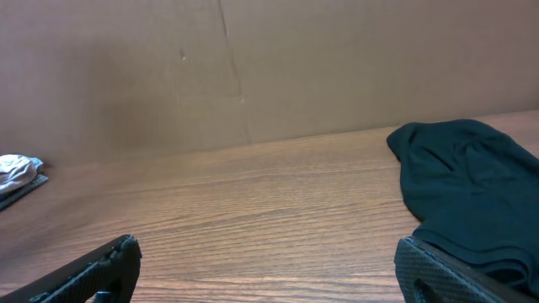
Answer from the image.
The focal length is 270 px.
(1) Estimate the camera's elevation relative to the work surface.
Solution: 26 cm
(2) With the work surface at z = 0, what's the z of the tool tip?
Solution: 19 cm
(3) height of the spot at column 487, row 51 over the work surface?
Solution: 13 cm
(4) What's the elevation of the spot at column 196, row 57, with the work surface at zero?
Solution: 21 cm
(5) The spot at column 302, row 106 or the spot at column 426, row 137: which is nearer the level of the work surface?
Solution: the spot at column 426, row 137
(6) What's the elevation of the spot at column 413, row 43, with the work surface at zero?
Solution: 17 cm
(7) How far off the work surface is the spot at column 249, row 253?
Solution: 0 cm
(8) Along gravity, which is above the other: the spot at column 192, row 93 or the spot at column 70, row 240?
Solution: the spot at column 192, row 93
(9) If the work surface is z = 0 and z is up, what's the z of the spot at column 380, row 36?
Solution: 19 cm
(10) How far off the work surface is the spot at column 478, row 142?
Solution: 2 cm
